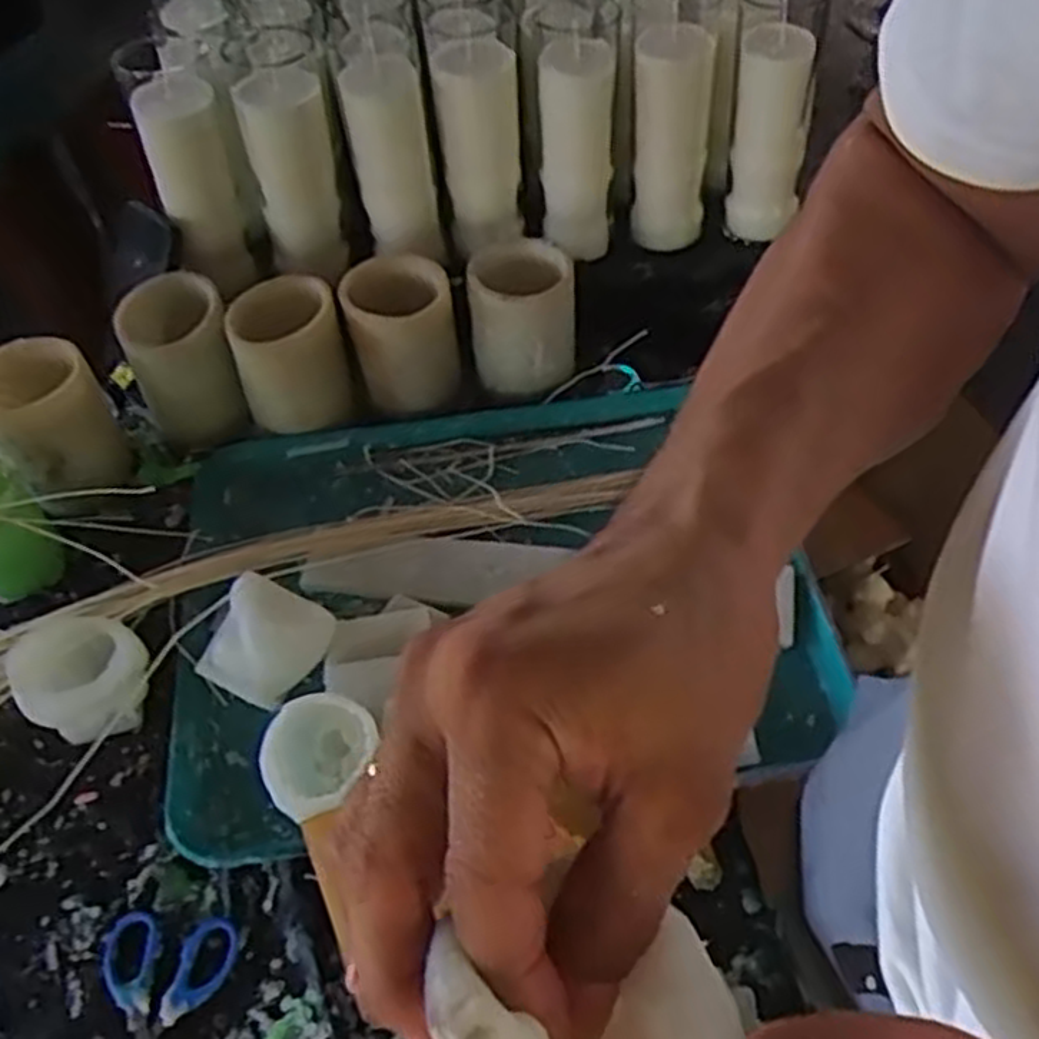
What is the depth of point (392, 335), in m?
0.763
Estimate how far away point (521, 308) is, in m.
0.775
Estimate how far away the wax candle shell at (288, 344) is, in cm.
79.7
